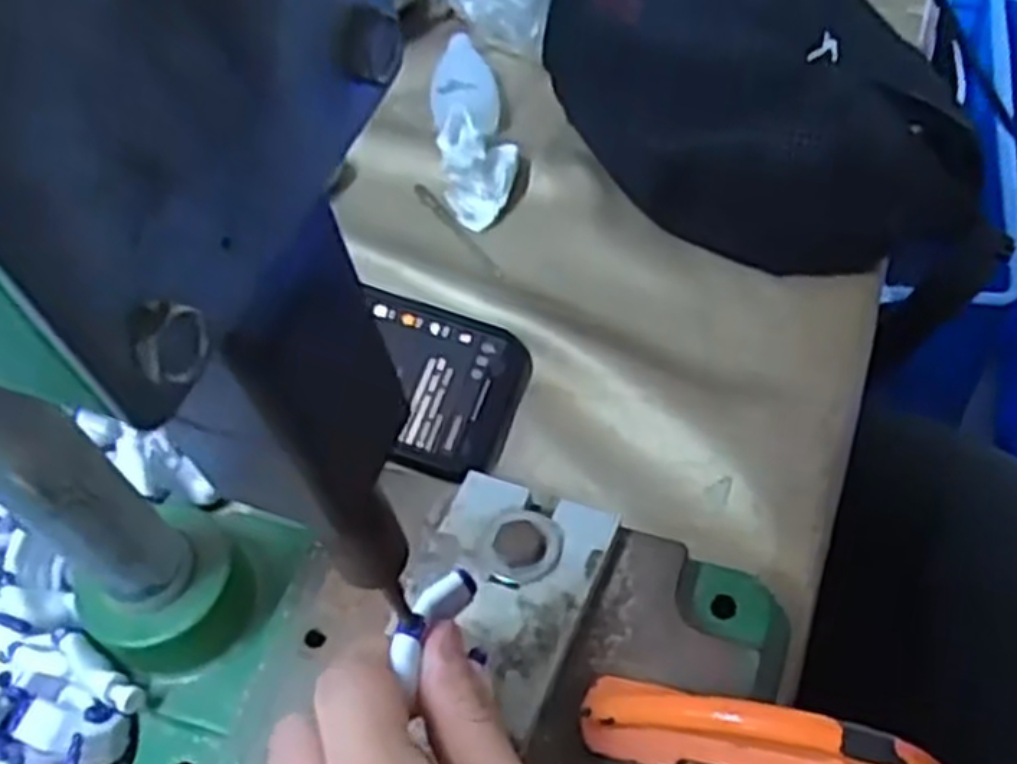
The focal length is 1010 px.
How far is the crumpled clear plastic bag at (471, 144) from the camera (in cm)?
52.2
